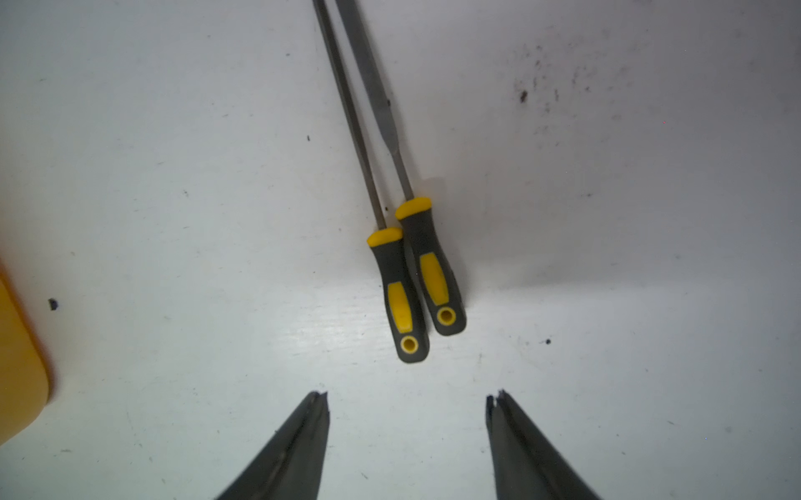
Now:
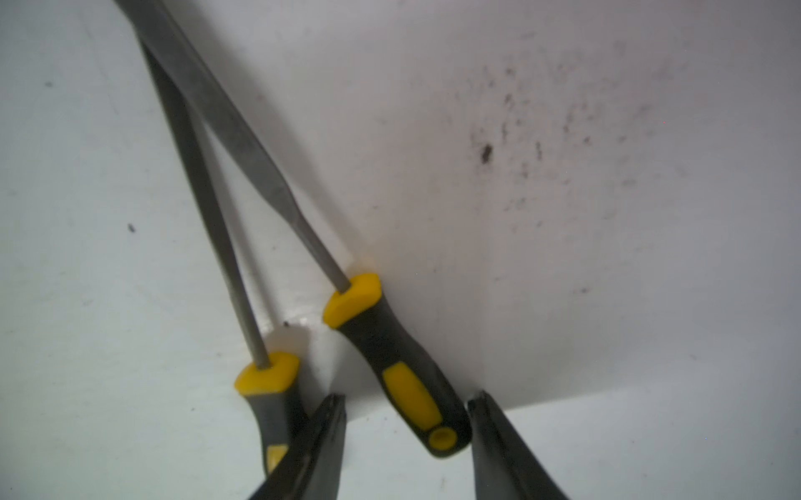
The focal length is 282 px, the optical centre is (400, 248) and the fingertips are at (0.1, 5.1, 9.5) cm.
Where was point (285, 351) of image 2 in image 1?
[388, 226]
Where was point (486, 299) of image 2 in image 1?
[517, 197]
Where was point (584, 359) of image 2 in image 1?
[587, 252]
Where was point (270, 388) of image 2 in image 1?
[390, 239]
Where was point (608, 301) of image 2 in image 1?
[604, 204]
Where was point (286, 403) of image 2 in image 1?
[399, 253]
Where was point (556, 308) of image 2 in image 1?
[567, 208]
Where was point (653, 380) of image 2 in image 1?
[641, 276]
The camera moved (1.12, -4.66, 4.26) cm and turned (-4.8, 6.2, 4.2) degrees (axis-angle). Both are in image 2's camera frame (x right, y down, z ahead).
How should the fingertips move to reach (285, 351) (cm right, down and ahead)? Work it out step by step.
Same point in image 1: (388, 226)
Lens distortion: small
Corrected for the turn = (388, 226) rotated by (4.8, -6.2, -4.2) degrees = (354, 204)
Parallax in y = 204 − 351 = -147 px
Pixels from centre = 204 − 248 = -44 px
Depth = (focal length × move down − pixels from centre × move ahead) ÷ parallax = (282 × (-4.66) − (-44) × 4.26) ÷ (-147) = (-1314.12 − (-187.44)) ÷ (-147) = -1126.68 ÷ (-147) = 7.7 cm
Right of the camera ≈ -3.1 cm
Down from the camera ≈ 2.6 cm
From the fingertips = (right, down, depth) − fingertips = (-3.1, 2.6, 7.7) − (0.1, 5.1, 9.5) = (-3.2, -2.5, -1.8) cm
Between the fingers? no
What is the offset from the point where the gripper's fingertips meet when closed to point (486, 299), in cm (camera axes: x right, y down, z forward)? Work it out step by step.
Same point in image 1: (517, 197)
Lens distortion: small
Corrected for the turn = (517, 197) rotated by (4.8, -6.2, -4.2) degrees = (480, 167)
Parallax in y = 167 − 299 = -132 px
Pixels from centre = 167 − 248 = -81 px
Depth = (focal length × move down − pixels from centre × move ahead) ÷ parallax = (282 × (-4.66) − (-81) × 4.26) ÷ (-132) = (-1314.12 − (-345.06)) ÷ (-132) = -969.06 ÷ (-132) = 7.3 cm
Right of the camera = (x − centre x) × depth ÷ focal length = (486 − 400) × 7.3 ÷ 282 = 2.2 cm
Down from the camera = (y − centre y) × depth ÷ focal length = (299 − 248) × 7.3 ÷ 282 = 1.3 cm
From the fingertips = (right, down, depth) − fingertips = (2.2, 1.3, 7.3) − (0.1, 5.1, 9.5) = (2.1, -3.8, -2.2) cm
Between the fingers? no
